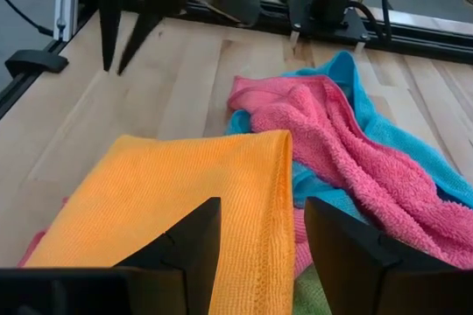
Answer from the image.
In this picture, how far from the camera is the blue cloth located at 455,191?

Maybe 0.254 meters.

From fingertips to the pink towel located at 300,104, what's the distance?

Something like 0.190 meters.

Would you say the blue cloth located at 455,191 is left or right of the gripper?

Right for the blue cloth located at 455,191.

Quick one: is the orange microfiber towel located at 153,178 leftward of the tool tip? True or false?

true

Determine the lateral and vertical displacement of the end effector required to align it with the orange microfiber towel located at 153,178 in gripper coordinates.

Move the gripper 0.077 meters to the left and 0.034 meters down.

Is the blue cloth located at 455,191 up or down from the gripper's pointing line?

In gripper coordinates, the vertical direction toward the blue cloth located at 455,191 is down.

